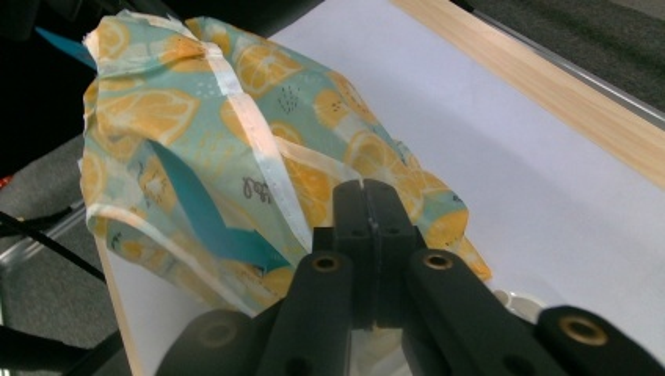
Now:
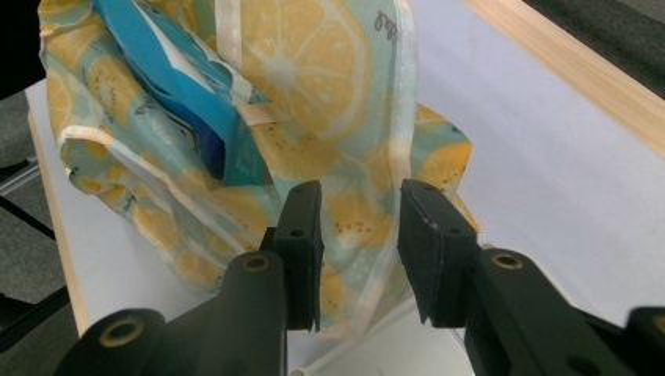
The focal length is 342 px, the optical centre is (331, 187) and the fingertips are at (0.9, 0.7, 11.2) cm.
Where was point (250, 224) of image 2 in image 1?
[278, 292]
